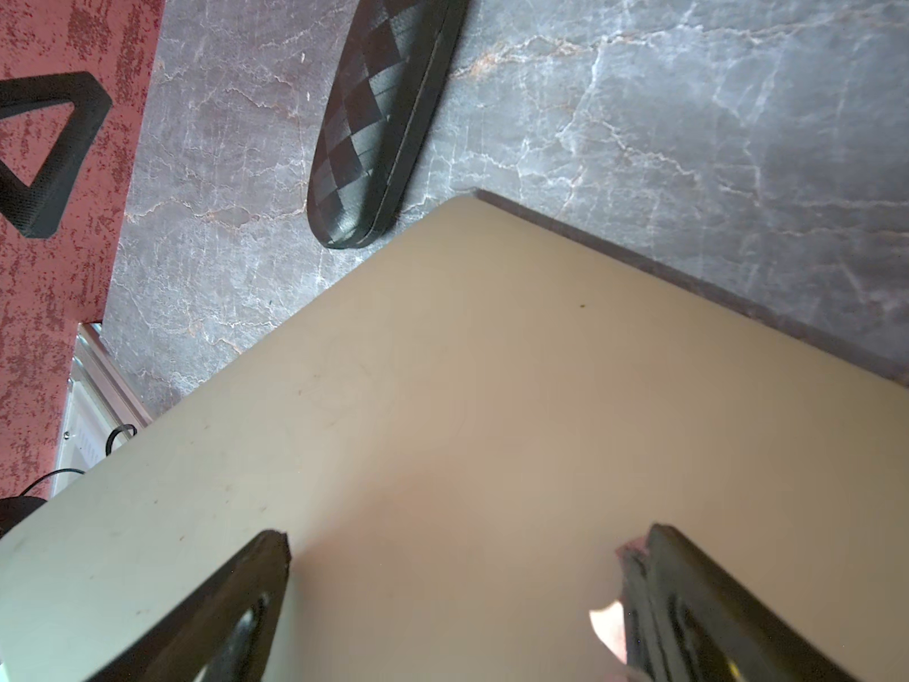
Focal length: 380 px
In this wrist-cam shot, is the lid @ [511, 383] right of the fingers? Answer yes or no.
Yes.
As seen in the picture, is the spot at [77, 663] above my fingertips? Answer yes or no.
No.
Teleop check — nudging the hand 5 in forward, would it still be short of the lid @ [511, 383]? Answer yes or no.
No.
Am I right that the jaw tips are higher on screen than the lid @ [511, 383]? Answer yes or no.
No.
